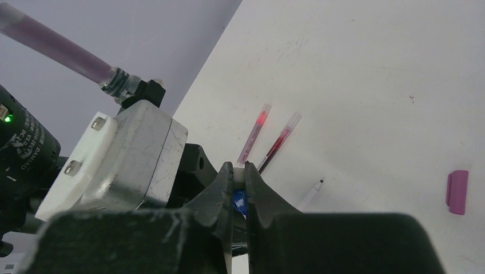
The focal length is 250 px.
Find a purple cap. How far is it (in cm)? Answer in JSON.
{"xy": [458, 176], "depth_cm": 22.6}
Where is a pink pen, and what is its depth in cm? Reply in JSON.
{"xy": [266, 108], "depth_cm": 41.3}
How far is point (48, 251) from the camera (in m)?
0.032
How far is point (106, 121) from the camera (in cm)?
8.8
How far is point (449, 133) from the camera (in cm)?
24.8
